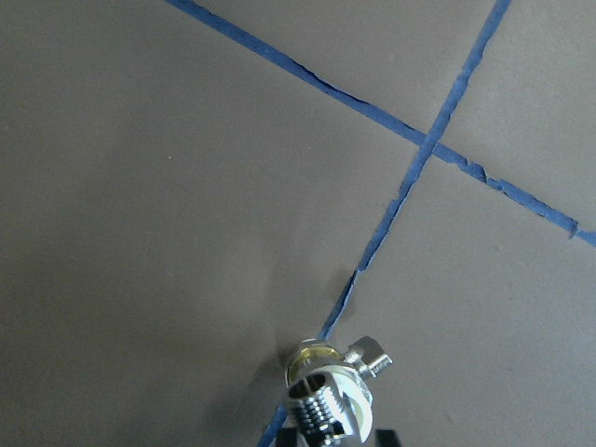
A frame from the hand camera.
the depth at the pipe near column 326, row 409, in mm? 195 millimetres
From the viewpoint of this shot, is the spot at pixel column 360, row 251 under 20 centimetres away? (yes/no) No
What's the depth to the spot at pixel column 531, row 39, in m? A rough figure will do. 0.32 metres
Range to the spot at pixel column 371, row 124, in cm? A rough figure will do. 31 centimetres
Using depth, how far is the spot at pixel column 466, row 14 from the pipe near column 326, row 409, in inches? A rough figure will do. 11 inches
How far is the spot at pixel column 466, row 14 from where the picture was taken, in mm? 317 millimetres
